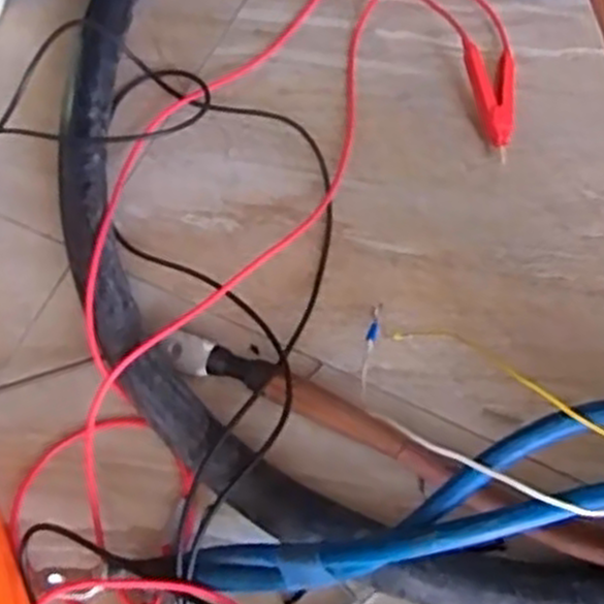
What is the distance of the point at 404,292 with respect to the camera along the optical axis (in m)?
0.497

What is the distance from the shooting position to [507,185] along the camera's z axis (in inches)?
20.81

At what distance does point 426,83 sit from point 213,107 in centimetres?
15.0

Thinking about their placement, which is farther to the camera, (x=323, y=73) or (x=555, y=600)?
(x=323, y=73)

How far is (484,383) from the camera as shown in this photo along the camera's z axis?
47.3cm

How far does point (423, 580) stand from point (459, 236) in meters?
0.214

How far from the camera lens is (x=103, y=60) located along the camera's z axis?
54.3 centimetres

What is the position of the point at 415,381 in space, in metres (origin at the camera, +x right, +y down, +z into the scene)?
(0.067, 0.046, 0.477)

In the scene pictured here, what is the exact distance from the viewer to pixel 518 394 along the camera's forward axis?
1.546 ft

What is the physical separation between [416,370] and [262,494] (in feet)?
0.381

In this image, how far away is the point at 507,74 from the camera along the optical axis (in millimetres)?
547

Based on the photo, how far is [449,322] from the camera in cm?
48.6

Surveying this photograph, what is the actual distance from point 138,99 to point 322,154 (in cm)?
14.2

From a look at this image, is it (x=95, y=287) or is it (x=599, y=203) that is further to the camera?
(x=599, y=203)

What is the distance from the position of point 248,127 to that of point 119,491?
9.86 inches

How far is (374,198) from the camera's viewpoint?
0.531 metres

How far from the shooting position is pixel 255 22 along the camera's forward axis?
0.588 metres

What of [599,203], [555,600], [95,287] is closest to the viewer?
[555,600]

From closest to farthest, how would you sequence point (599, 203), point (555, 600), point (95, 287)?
point (555, 600) → point (95, 287) → point (599, 203)

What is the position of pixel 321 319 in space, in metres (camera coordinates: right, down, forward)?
(0.012, 0.010, 0.493)

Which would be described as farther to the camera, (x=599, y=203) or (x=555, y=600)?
(x=599, y=203)

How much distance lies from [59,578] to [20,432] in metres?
0.094

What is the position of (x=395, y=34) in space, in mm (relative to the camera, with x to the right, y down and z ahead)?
(68, -193, 575)
